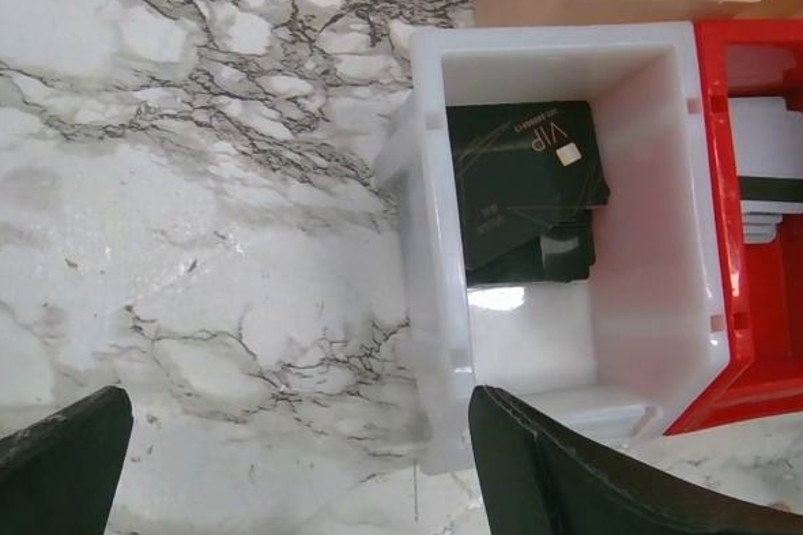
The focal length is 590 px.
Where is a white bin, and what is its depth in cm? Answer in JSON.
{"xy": [603, 346], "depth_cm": 30.3}
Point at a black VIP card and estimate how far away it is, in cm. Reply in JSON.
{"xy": [527, 165], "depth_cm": 27.8}
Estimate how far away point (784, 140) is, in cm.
30.6
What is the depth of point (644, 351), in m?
0.275
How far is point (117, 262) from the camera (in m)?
0.276
